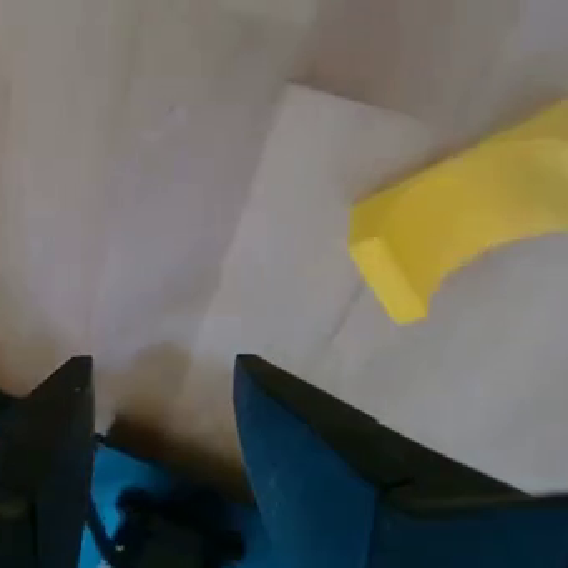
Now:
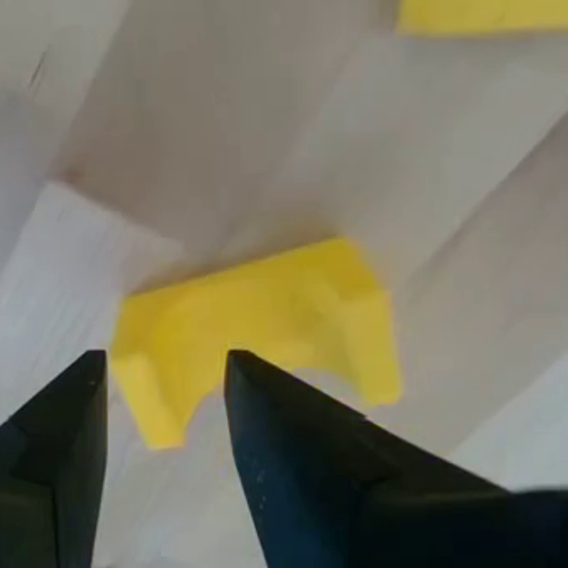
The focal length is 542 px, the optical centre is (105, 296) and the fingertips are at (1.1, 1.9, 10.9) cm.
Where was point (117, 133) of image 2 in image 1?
[349, 29]
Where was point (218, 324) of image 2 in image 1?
[455, 202]
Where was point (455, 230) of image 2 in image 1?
out of view
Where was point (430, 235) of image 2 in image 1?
out of view
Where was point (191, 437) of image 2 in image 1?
[434, 310]
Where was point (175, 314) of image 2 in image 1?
[408, 200]
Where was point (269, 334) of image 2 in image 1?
[507, 203]
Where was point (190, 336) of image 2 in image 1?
[426, 217]
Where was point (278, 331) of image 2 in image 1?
[516, 198]
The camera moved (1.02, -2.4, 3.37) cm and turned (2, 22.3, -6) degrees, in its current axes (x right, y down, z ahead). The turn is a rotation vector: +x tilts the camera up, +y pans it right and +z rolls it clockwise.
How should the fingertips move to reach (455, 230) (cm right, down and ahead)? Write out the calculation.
Match in image 1: out of view, so can't triangulate
Depth ≈ 13.2 cm
Right of the camera = (x - centre x) · depth / focal length = (455 - 105) · 13.2 / 542 = 8.5 cm
Down from the camera = (y - centre y) · depth / focal length = (230 - 296) · 13.2 / 542 = -1.6 cm
From the fingertips = (right, down, depth) - fingertips = (8.5, -1.6, 13.2) - (1.1, 1.9, 10.9) = (7.4, -3.5, 2.3) cm
Between the fingers? no
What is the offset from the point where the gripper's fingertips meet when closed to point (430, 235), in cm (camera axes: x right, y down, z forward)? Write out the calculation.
Match in image 1: out of view, so can't triangulate
Depth ≈ 13.3 cm
Right of the camera = (x - centre x) · depth / focal length = (430 - 105) · 13.3 / 542 = 8.0 cm
Down from the camera = (y - centre y) · depth / focal length = (235 - 296) · 13.3 / 542 = -1.5 cm
From the fingertips = (right, down, depth) - fingertips = (8.0, -1.5, 13.3) - (1.1, 1.9, 10.9) = (6.9, -3.4, 2.4) cm
Between the fingers? no
